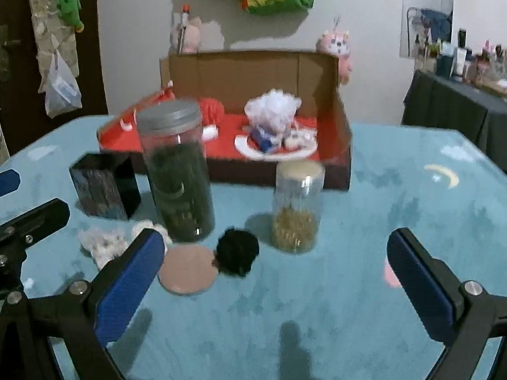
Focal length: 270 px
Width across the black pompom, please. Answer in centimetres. 3.4
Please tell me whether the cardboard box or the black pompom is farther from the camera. cardboard box
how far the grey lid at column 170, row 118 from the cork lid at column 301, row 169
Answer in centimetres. 11.1
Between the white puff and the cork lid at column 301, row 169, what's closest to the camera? cork lid
